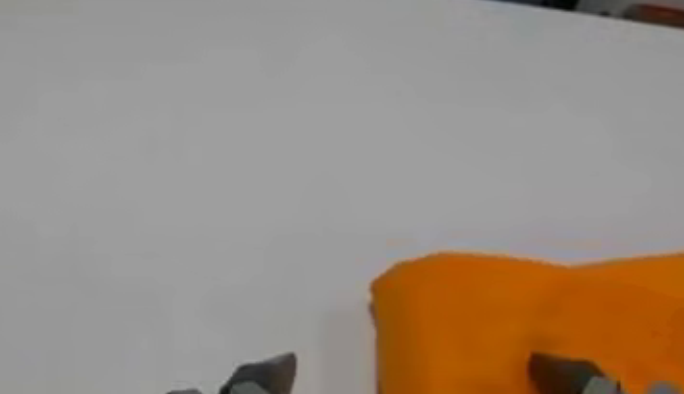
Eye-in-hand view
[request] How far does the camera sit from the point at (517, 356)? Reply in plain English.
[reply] Maybe 26.1 cm.
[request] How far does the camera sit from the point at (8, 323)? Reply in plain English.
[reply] Maybe 25.2 cm.
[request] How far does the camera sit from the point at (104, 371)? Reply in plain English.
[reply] Maybe 24.2 cm.
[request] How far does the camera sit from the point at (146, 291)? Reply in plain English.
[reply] Maybe 27.4 cm.
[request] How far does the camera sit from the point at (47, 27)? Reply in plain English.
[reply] Maybe 42.7 cm.
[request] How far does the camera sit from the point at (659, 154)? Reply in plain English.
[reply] Maybe 44.5 cm.
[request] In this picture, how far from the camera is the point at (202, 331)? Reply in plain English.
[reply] It's about 26.3 cm away.
